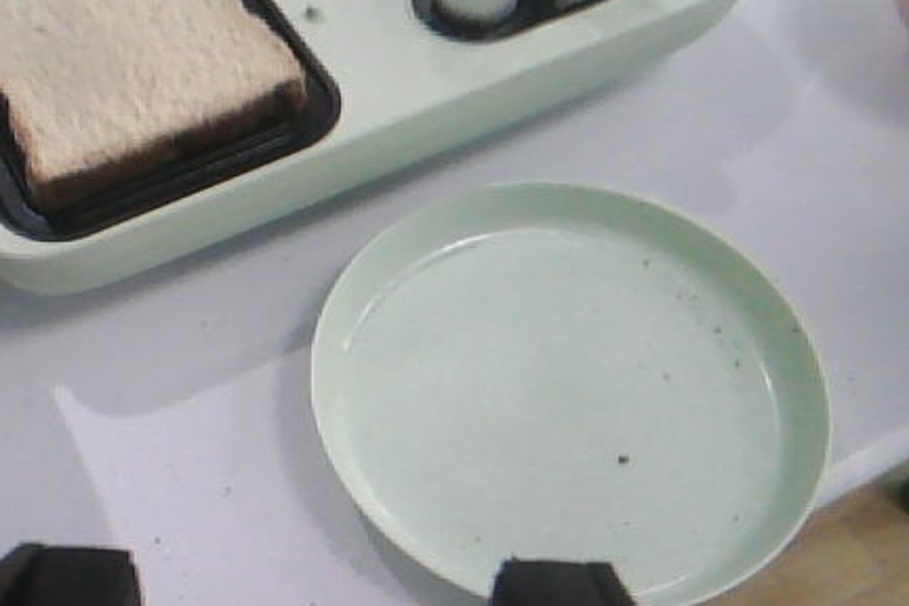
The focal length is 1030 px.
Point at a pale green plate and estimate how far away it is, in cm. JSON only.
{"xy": [558, 375], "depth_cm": 39.0}
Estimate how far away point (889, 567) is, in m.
1.150
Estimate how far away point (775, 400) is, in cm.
38.2
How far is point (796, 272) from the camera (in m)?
0.420
